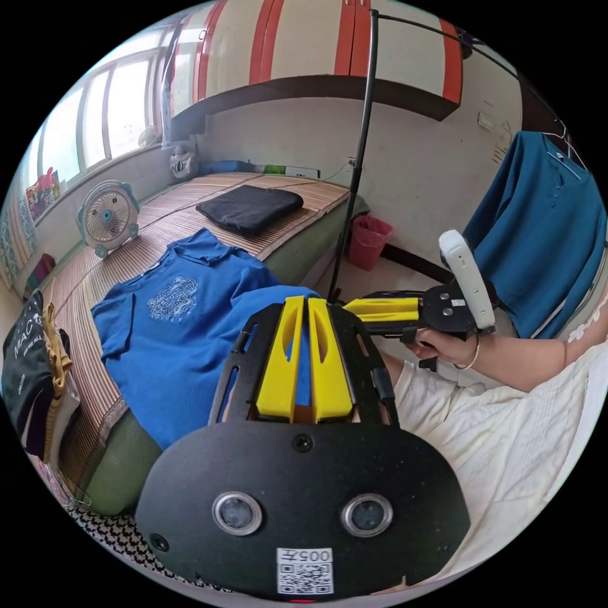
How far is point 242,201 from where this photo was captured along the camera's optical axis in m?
0.631

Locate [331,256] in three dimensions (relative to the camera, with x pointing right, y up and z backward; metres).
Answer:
(0.117, 0.261, -0.872)

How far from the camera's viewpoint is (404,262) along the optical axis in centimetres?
142.3

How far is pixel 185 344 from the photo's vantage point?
29.7 cm

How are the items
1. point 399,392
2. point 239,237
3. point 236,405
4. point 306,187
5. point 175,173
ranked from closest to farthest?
point 236,405, point 399,392, point 239,237, point 306,187, point 175,173

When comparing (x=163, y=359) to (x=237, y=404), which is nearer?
(x=237, y=404)

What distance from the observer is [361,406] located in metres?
0.062

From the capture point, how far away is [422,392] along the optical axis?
222mm

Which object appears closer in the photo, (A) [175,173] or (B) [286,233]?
(B) [286,233]

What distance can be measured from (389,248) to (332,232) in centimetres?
92.1

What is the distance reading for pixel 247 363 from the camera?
3.00 inches

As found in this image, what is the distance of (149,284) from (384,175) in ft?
4.848

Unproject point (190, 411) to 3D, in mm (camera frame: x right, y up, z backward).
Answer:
(-163, -144, -189)

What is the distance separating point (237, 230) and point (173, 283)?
249 millimetres

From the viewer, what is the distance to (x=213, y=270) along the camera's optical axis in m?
0.433

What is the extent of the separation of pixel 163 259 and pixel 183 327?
0.315 m

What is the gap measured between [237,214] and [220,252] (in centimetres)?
19.0

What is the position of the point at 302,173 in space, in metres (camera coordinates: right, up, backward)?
(-0.049, 1.118, -1.232)

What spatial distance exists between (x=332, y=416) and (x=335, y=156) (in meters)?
1.563

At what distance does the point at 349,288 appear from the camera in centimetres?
119.8

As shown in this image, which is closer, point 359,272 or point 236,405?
point 236,405

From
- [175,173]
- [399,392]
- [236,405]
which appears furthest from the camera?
[175,173]

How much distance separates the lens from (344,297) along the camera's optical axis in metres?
1.140
